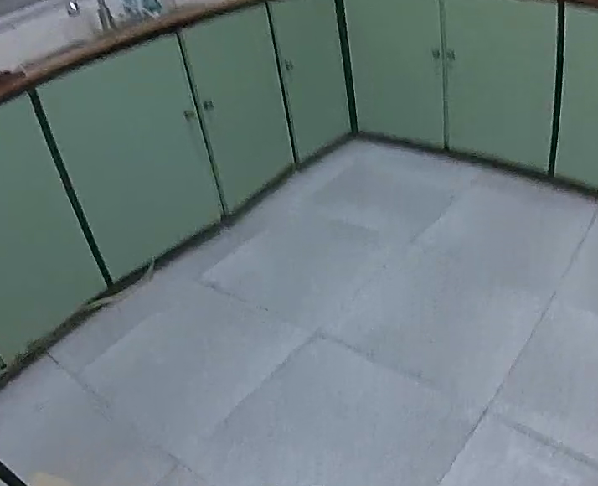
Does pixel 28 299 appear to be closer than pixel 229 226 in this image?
Yes

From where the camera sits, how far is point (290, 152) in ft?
6.85

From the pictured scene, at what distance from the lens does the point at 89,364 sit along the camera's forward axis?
1.37 meters

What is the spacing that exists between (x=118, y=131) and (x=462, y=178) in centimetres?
129.8

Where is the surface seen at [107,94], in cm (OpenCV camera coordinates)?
(-54.6, -46.2, 140.3)

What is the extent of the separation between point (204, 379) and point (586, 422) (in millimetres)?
943

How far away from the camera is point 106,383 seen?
129.5 centimetres

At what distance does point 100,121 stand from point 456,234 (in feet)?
3.82

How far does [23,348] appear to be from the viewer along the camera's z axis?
1.38m

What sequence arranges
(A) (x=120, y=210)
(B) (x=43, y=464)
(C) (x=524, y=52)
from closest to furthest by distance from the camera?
1. (B) (x=43, y=464)
2. (A) (x=120, y=210)
3. (C) (x=524, y=52)

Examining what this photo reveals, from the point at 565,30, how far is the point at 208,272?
151.0 cm

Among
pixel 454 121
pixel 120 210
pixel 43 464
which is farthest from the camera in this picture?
pixel 454 121

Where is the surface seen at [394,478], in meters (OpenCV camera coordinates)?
(0.199, 0.469, 0.952)

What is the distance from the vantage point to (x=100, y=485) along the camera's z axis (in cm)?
101.4

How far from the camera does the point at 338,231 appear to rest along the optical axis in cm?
176.0

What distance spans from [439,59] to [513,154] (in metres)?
0.48

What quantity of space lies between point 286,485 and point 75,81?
1.20 metres

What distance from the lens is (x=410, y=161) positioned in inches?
85.68

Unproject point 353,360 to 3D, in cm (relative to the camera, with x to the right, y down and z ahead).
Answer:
(13.4, 28.8, 124.4)

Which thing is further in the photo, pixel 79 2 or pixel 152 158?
pixel 79 2

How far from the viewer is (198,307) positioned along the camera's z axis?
151.2 cm

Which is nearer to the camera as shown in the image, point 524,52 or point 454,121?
point 524,52

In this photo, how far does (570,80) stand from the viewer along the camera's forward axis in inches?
64.05
